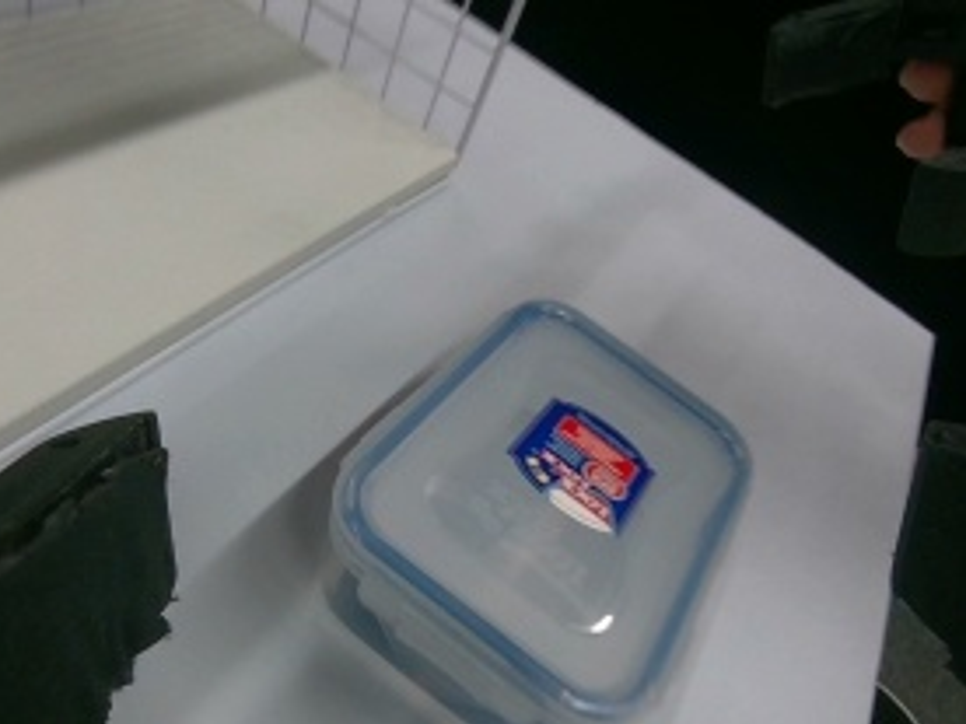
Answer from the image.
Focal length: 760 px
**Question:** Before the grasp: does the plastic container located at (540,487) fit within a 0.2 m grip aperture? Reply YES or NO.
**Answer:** YES

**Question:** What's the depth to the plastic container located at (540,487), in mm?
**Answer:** 199

